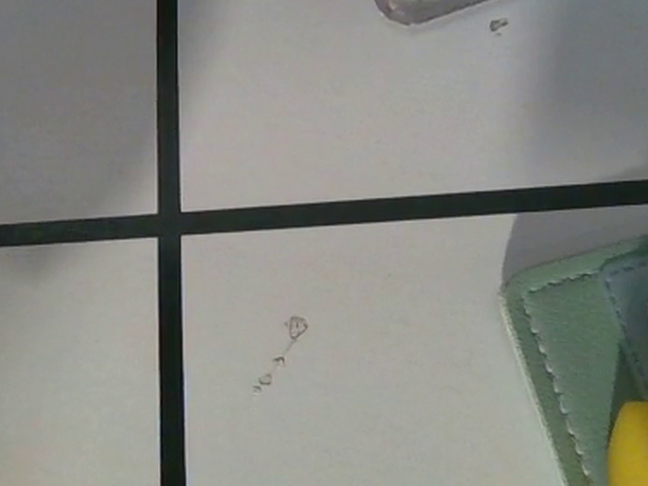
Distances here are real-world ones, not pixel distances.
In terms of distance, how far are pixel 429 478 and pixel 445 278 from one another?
0.030 m

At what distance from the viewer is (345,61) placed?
117mm

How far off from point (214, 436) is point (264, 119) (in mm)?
52

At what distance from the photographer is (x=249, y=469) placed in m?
0.105

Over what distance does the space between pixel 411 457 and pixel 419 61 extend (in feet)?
0.210

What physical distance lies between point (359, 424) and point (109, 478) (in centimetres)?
3.9

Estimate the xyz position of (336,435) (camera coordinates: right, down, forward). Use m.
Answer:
(0.002, 0.029, 0.106)

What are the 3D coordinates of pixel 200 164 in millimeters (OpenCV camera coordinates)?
(-21, -13, 114)

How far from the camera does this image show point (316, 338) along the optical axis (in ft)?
0.356

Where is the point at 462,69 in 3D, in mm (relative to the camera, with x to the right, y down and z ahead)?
(23, -30, 117)

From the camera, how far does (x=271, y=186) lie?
0.371 feet

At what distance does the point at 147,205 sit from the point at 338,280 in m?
0.034

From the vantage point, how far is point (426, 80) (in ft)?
0.382

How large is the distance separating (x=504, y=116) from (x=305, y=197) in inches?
1.40

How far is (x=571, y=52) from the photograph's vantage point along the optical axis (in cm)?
11.7

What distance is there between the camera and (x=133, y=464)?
0.345 feet

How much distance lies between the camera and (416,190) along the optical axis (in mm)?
113

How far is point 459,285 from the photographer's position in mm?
110
